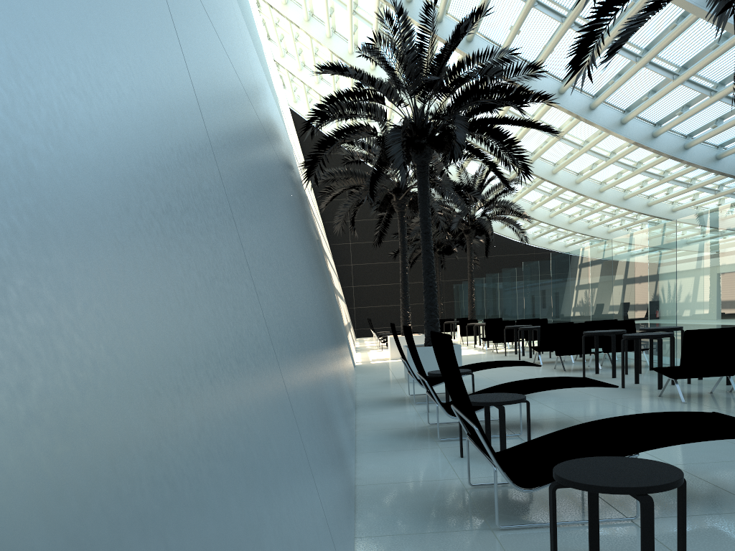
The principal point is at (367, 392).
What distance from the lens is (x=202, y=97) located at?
8.74 feet

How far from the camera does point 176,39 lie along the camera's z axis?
2422 mm

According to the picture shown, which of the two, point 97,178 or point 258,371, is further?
point 258,371

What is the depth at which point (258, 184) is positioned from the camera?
160 inches

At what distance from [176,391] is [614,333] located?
10219mm

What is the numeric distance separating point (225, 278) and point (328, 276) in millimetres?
13838

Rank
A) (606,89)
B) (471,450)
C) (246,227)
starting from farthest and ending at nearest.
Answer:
(606,89) → (471,450) → (246,227)

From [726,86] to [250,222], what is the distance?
589 inches

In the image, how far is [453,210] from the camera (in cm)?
2428

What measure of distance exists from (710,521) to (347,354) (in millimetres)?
8768

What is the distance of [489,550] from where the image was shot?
11.0 feet

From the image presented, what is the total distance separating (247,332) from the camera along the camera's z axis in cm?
213

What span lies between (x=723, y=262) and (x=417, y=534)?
869cm

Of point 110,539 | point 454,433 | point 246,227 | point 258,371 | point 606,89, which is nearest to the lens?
point 110,539

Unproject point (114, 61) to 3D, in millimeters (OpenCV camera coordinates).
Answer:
(-578, -756, 1430)

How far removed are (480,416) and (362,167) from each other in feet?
101

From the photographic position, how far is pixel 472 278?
2491cm

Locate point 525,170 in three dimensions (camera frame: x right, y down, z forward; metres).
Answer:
(2.82, -3.97, 11.22)

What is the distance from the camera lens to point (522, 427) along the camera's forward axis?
664 centimetres

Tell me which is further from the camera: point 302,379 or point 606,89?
point 606,89

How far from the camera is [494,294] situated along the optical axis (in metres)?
25.4

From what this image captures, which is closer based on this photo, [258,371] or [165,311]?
[165,311]

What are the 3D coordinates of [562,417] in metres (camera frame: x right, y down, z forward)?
(2.21, 0.29, 7.08)
